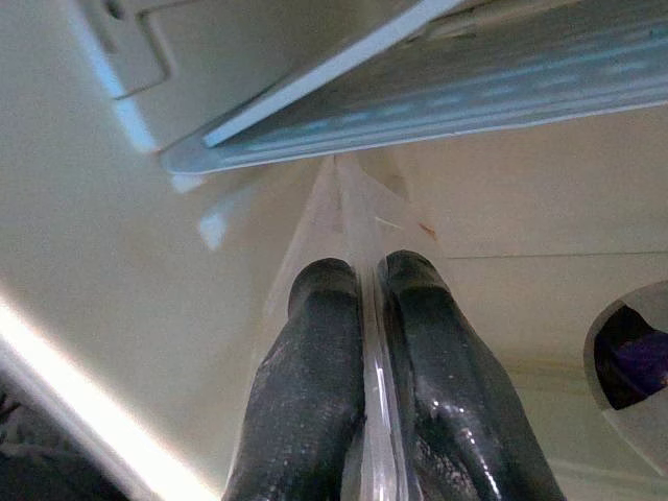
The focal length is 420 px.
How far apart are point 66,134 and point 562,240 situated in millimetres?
360

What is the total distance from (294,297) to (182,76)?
14.3 centimetres

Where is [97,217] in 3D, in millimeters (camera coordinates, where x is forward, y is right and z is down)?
(156, -87, -11)

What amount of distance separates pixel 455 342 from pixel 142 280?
0.143 metres

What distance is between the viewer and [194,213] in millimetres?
191

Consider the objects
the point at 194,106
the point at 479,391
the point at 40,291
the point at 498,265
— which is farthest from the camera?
the point at 498,265

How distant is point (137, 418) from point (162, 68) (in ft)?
0.467

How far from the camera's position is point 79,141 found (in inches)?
6.02

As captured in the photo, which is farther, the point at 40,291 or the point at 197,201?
the point at 197,201

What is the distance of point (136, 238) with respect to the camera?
16.9 cm

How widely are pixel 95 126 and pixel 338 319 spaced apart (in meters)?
0.140

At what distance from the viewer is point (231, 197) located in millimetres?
211

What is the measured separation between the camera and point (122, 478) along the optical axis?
176 mm

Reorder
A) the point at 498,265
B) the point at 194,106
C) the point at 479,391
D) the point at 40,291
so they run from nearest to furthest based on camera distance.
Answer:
1. the point at 479,391
2. the point at 40,291
3. the point at 194,106
4. the point at 498,265

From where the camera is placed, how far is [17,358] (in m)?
0.142

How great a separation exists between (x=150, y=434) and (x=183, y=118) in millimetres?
133

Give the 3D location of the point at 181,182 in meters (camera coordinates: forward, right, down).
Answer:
(0.187, -0.067, -0.028)

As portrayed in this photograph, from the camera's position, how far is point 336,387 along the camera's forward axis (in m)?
0.058

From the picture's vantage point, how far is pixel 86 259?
0.152 metres

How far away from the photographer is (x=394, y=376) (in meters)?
0.068

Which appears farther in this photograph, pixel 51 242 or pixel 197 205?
pixel 197 205

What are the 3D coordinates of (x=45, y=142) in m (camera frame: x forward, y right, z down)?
(0.143, -0.097, -0.035)
